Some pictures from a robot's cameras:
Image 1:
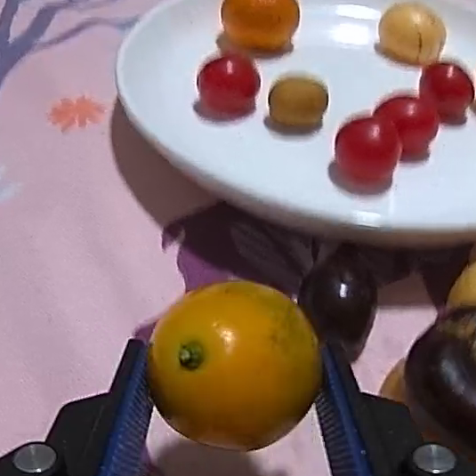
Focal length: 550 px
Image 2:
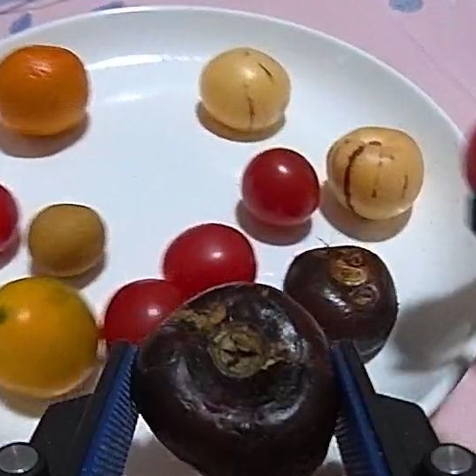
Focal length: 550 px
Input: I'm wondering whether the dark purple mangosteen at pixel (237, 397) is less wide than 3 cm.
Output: no
